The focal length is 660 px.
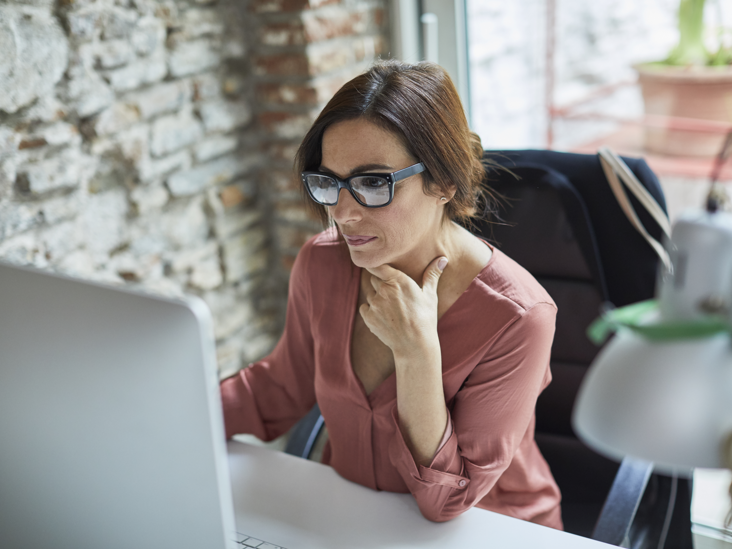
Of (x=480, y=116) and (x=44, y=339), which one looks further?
(x=480, y=116)

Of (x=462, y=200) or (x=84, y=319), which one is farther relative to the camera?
(x=462, y=200)

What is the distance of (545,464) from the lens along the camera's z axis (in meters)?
1.28

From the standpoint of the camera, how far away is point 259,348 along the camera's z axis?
7.29ft

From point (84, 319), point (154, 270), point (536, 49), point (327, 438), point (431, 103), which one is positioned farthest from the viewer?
point (536, 49)

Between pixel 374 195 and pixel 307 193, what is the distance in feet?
0.68

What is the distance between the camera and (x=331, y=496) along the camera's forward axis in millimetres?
1090

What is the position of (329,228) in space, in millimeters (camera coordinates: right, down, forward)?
(-75, -93, 1350)

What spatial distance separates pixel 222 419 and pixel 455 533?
16.0 inches

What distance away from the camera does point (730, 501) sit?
0.52 m

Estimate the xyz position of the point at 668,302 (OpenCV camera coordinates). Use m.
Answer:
(0.23, 0.02, 0.51)

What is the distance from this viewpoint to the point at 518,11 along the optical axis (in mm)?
2121

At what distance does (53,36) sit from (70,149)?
24cm

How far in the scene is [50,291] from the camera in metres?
0.69

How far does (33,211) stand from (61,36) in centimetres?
39

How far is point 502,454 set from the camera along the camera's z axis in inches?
41.5

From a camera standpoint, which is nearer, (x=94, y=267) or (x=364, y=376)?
(x=364, y=376)

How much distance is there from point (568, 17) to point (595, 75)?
0.65 feet

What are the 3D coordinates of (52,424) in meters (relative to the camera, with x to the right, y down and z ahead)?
(-0.35, 0.17, 0.74)

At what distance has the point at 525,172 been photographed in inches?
51.9

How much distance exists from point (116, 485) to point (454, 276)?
0.66m

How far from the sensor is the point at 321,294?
1.27m

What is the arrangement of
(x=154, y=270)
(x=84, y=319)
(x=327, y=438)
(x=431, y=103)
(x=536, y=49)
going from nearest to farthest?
(x=84, y=319), (x=431, y=103), (x=327, y=438), (x=154, y=270), (x=536, y=49)
